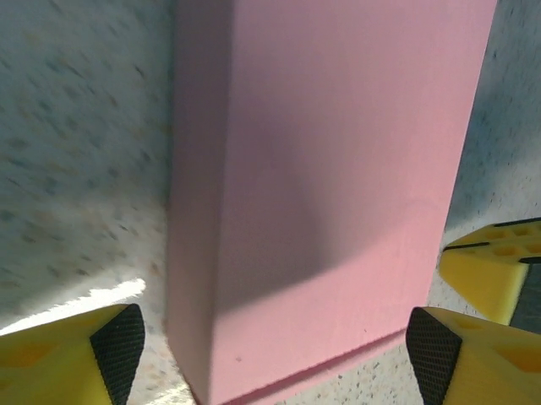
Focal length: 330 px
1. How distant is the box at [321, 169] from pixel [526, 388]? No need to be exact.
6 centimeters.
2. how much farther is the box at [321, 169] compared to pixel [491, 350]
No need to be exact.
3 centimeters.
3. Let me know the depth of pixel [195, 143]. No need to be exact.
9 centimeters.
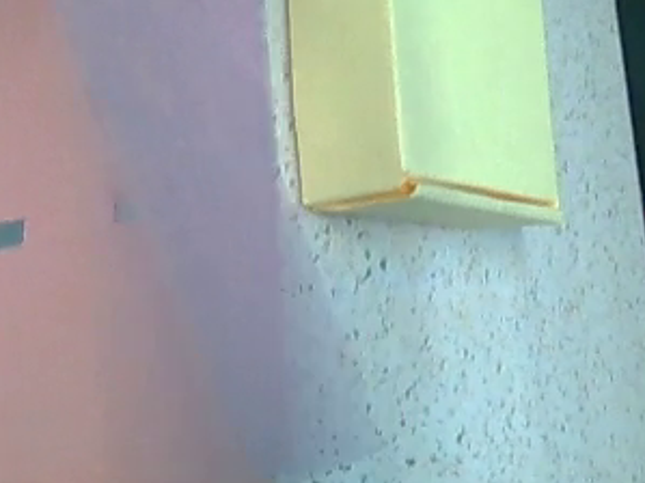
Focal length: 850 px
4. How distant is pixel [592, 233] from the yellow box at [419, 26]? No need to be exact.
21 centimeters.
5. how much farther is pixel [596, 132] compared to pixel [279, 302]
No need to be exact.
19 centimeters.
6. Let me know the depth of the yellow box at [419, 26]. No need to be exact.
27 centimeters.
